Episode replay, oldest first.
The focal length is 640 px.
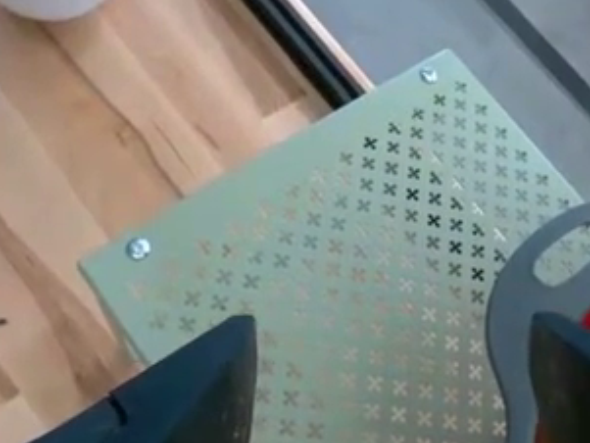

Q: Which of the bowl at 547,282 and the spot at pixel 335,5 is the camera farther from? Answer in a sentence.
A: The spot at pixel 335,5 lies farther out.
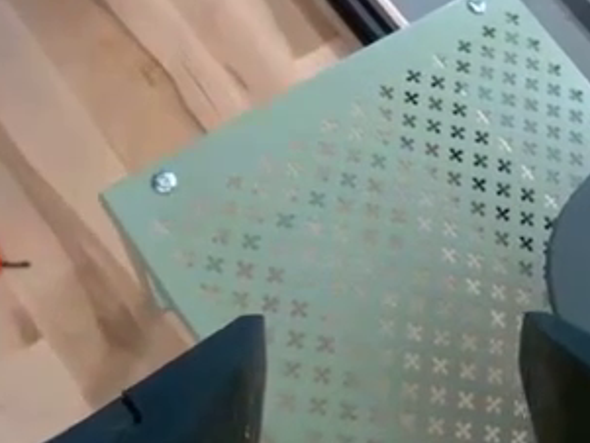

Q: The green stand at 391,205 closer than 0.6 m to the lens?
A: Yes.
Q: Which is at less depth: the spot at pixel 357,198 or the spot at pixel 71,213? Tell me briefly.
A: The spot at pixel 357,198, by the look of it.
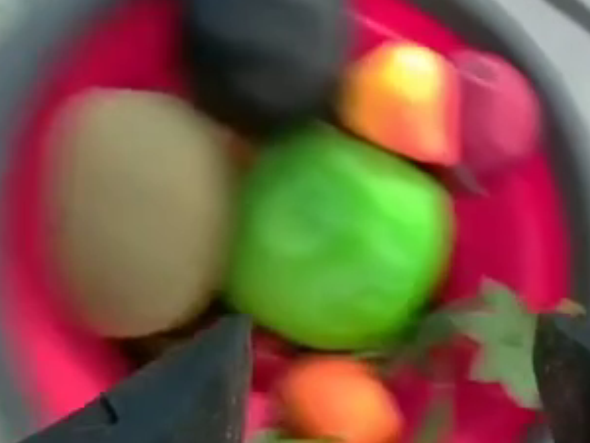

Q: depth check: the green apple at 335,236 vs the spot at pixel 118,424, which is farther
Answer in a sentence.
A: My answer is the green apple at 335,236.
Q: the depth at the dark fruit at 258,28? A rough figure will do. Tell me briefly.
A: About 0.17 m.
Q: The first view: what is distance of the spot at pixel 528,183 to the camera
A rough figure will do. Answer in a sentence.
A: The spot at pixel 528,183 sits about 0.31 m away.
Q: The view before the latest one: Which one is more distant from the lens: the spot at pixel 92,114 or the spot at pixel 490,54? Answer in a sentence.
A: The spot at pixel 92,114 is the farther one.
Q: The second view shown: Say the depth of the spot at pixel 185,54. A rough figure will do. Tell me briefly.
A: Around 0.43 m.
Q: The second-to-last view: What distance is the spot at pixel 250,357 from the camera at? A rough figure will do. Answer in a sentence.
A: I'd estimate 0.09 m.
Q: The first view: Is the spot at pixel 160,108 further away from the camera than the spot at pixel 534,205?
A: Yes.
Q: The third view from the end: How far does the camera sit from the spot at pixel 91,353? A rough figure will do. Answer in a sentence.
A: I'd say 0.38 m.
